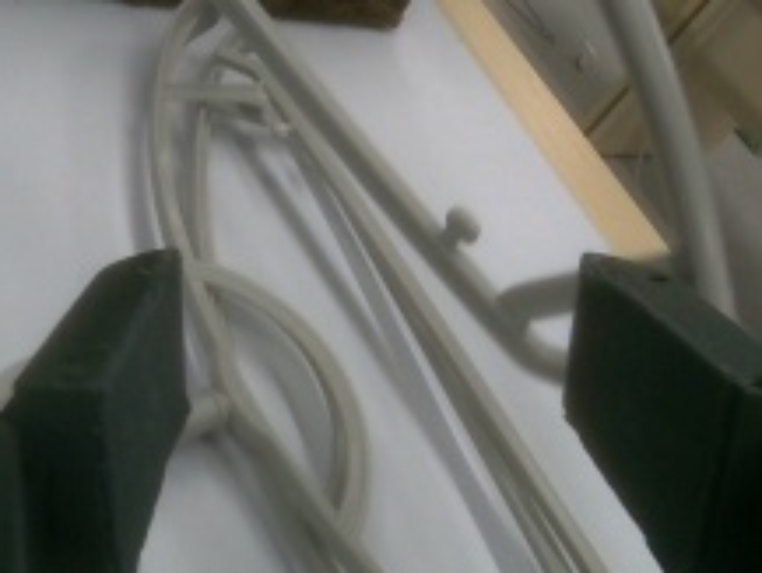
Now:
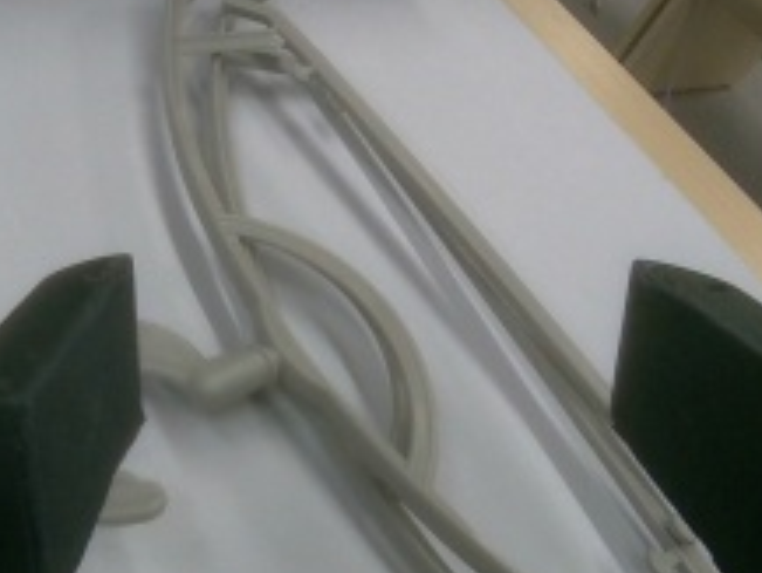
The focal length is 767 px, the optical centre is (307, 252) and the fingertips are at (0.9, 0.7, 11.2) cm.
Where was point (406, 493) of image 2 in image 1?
[334, 544]
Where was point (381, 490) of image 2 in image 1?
[312, 539]
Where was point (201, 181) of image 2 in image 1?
[175, 225]
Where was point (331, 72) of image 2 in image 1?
[310, 130]
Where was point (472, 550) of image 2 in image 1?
out of view
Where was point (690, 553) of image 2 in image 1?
out of view
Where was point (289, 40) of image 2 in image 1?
[273, 96]
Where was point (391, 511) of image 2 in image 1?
[320, 562]
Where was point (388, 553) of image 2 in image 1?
out of view
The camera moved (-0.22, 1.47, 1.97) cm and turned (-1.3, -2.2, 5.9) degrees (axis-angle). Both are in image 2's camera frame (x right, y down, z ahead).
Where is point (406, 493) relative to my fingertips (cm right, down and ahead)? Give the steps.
In image 1: (334, 544)
Lens distortion: small
Corrected for the turn = (334, 544) rotated by (1.3, 2.2, -5.9) degrees = (392, 519)
Parallax in y = 519 - 493 = 26 px
Pixels from centre = 519 - 252 = 267 px
Depth = (focal length * move down - pixels from centre * move ahead) / parallax = (767 * 1.47 - 267 * 1.97) / 26 = (1127.49 - 525.99) / 26 = 601.5 / 26 = 23.1 cm
Right of the camera = (x - centre x) * depth / focal length = (406 - 307) * 23.1 / 767 = 3.0 cm
Down from the camera = (y - centre y) * depth / focal length = (493 - 252) * 23.1 / 767 = 7.3 cm
From the fingertips = (right, down, depth) - fingertips = (3.0, 7.3, 23.1) - (0.9, 0.7, 11.2) = (2.1, 6.6, 11.9) cm
Would closing now pinch that exact spot? no
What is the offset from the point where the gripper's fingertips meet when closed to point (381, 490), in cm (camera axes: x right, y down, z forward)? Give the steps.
In image 1: (312, 539)
Lens distortion: small
Corrected for the turn = (312, 539) rotated by (1.3, 2.2, -5.9) degrees = (370, 516)
Parallax in y = 516 - 490 = 26 px
Pixels from centre = 516 - 252 = 264 px
Depth = (focal length * move down - pixels from centre * move ahead) / parallax = (767 * 1.47 - 264 * 1.97) / 26 = (1127.49 - 520.08) / 26 = 607.41 / 26 = 23.4 cm
Right of the camera = (x - centre x) * depth / focal length = (381 - 307) * 23.4 / 767 = 2.3 cm
Down from the camera = (y - centre y) * depth / focal length = (490 - 252) * 23.4 / 767 = 7.3 cm
From the fingertips = (right, down, depth) - fingertips = (2.3, 7.3, 23.4) - (0.9, 0.7, 11.2) = (1.4, 6.6, 12.2) cm
Would closing now pinch that exact spot? no
